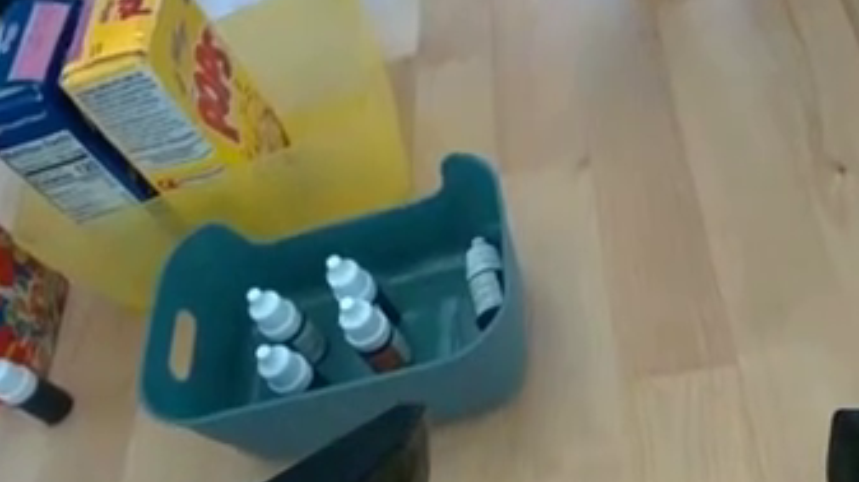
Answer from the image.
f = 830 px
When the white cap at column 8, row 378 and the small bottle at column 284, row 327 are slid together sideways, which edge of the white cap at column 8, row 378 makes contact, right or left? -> Right
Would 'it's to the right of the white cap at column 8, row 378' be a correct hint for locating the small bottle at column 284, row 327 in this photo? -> Yes
